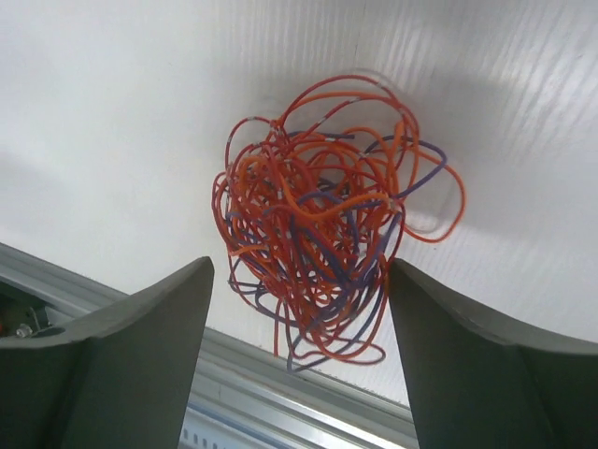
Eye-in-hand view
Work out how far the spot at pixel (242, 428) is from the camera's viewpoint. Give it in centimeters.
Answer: 30.9 cm
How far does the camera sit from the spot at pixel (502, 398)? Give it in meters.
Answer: 0.064 m
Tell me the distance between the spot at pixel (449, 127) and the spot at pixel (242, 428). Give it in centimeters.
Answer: 28.8 cm
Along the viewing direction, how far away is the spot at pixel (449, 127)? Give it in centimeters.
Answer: 16.7 cm
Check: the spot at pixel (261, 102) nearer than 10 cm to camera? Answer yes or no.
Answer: No
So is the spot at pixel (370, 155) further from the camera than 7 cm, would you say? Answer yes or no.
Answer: Yes
